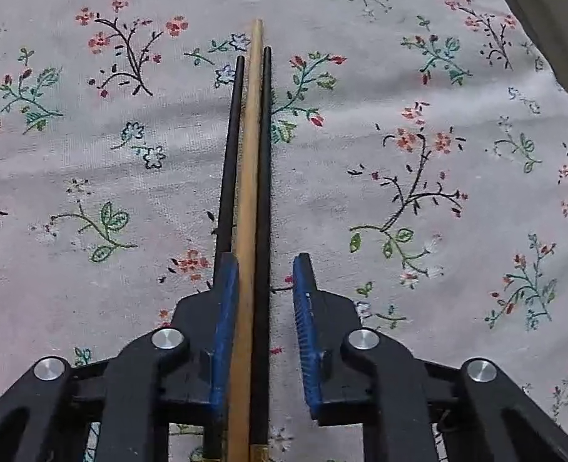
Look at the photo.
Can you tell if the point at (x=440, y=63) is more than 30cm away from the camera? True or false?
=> False.
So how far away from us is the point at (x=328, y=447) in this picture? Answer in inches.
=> 5.2in.
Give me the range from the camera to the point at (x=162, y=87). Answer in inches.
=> 5.6in.
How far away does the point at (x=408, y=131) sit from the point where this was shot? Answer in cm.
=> 16.1cm.
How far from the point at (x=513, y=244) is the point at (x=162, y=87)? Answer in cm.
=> 17.3cm.
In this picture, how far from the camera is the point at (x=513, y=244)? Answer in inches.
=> 6.4in.
